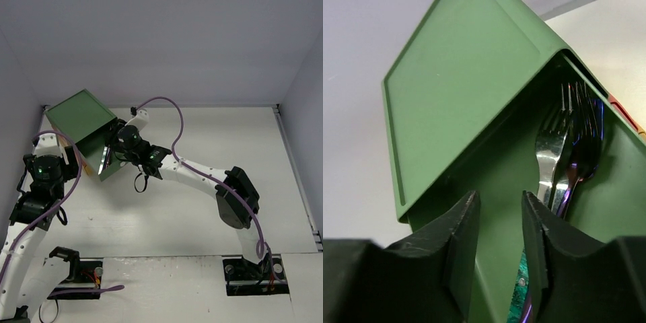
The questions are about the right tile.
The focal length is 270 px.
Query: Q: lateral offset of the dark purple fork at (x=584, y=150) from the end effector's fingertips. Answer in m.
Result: right by 0.06 m
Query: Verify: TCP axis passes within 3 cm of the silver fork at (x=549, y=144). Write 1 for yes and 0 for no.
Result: 0
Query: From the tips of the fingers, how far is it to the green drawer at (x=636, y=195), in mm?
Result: roughly 90 mm
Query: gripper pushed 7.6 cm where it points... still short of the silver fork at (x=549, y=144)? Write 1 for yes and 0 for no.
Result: 0
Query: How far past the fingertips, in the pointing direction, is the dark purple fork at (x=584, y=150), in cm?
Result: roughly 5 cm
